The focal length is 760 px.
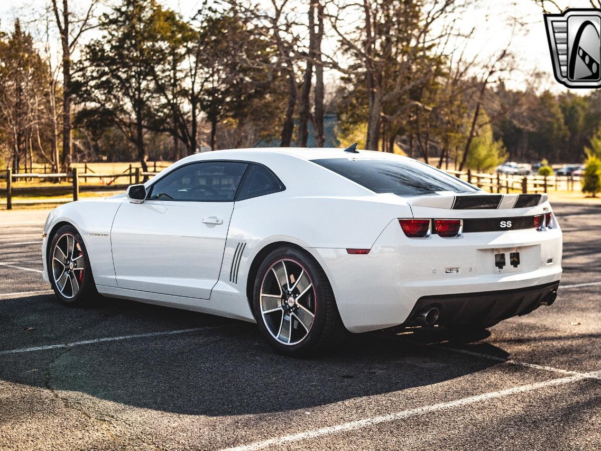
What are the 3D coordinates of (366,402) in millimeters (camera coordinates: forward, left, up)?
(4272, -370, -1001)

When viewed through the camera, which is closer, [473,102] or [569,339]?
[569,339]

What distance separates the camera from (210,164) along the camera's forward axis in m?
6.24

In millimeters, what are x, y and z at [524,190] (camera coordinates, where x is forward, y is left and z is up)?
(30990, -9198, 1432)

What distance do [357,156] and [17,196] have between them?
29.0m

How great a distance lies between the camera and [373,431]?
3793 mm

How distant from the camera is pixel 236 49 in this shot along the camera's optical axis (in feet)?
97.5

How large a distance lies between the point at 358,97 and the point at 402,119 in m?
3.15

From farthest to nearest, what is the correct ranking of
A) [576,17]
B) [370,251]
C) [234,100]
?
[234,100], [576,17], [370,251]

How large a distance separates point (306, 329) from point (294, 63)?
2654 cm

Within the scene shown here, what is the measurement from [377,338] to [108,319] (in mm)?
2382

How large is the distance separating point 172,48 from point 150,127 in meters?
5.42

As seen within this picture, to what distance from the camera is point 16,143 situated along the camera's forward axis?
4423 centimetres

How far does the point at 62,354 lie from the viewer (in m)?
5.33

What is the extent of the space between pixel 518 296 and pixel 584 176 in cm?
3769

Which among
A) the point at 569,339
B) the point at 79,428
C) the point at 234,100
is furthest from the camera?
the point at 234,100

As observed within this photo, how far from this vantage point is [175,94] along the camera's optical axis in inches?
1970

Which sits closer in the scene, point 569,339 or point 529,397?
point 529,397

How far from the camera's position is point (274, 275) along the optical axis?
17.6 ft

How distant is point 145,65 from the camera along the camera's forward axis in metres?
48.3

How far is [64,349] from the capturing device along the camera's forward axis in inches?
215

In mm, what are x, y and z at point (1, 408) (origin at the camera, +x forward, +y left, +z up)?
(4097, 1615, -992)
